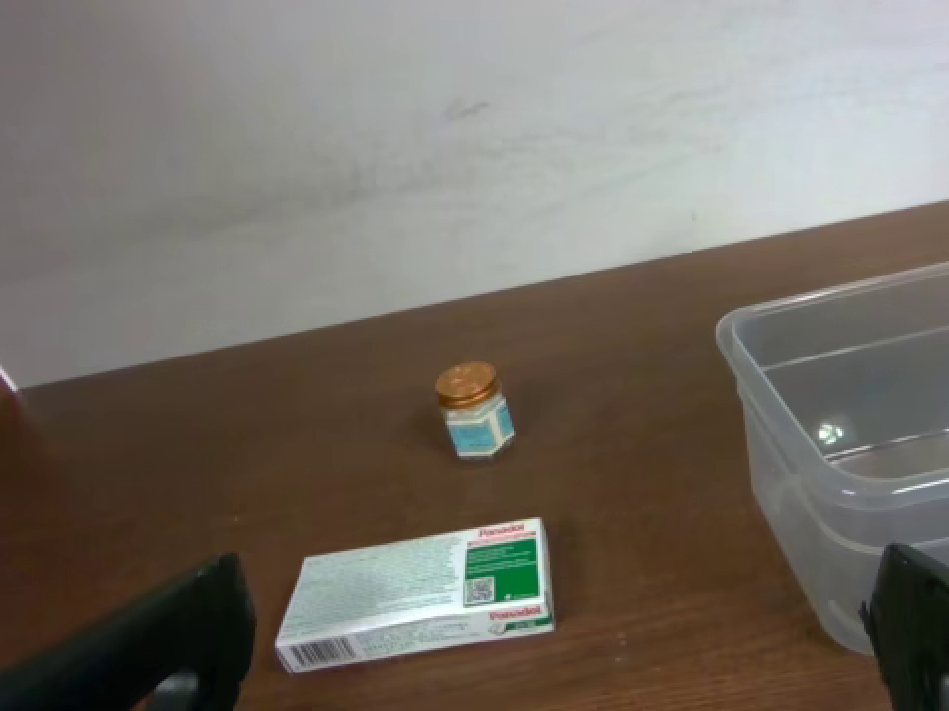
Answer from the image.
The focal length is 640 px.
Is the small gold-lidded jar's width under 17 millimeters?
Options: Yes | No
No
Compute the depth of the small gold-lidded jar in camera coordinates.
Options: 387 millimeters | 184 millimeters | 87 millimeters | 816 millimeters
387 millimeters
Looking at this picture, how long is the small gold-lidded jar?
Options: 61 millimeters | 33 millimeters
61 millimeters
